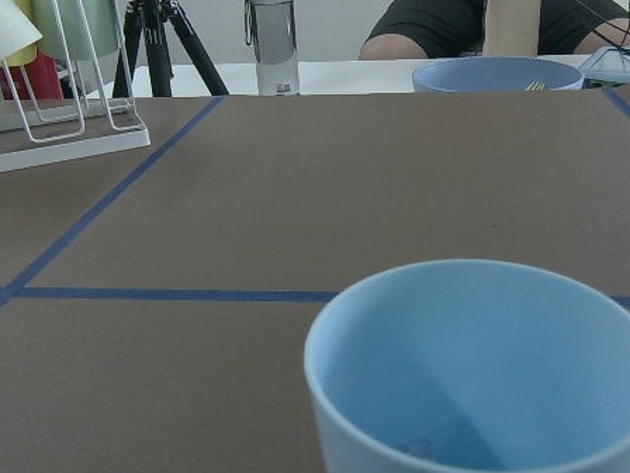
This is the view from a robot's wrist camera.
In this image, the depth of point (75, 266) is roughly 378 millimetres.
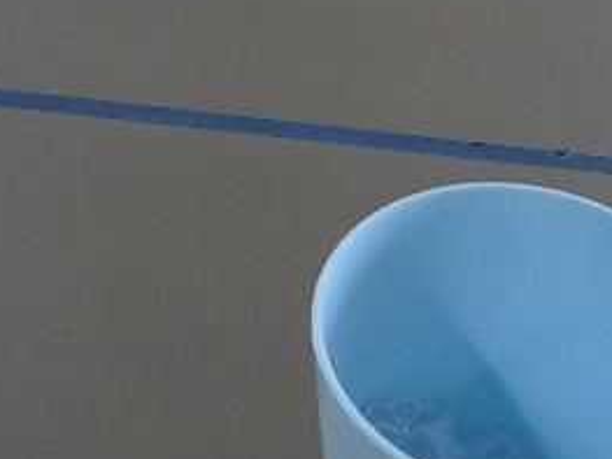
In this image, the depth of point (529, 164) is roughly 364 millimetres.
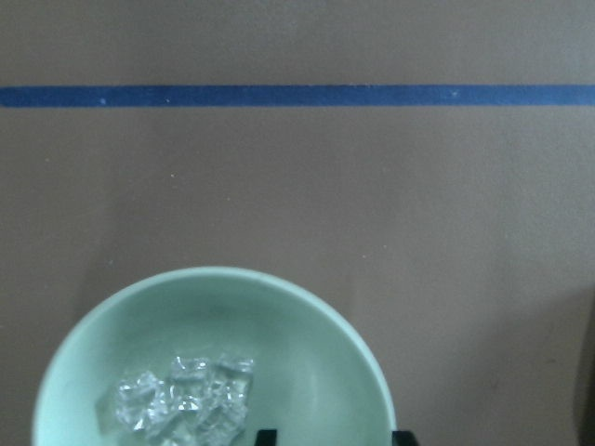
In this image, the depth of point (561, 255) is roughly 221 millimetres.
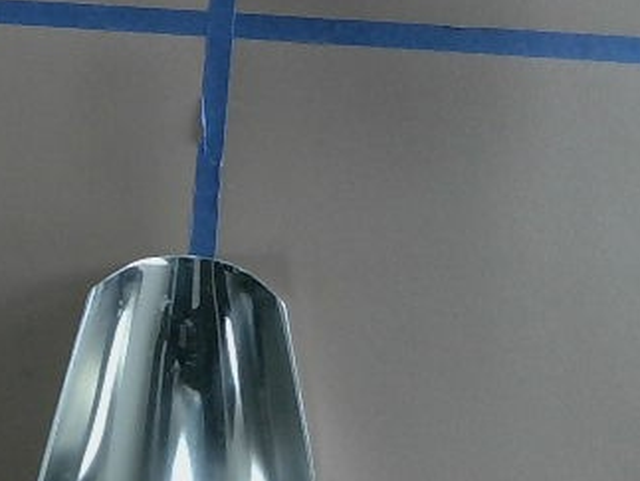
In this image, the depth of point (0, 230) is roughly 341 millimetres.
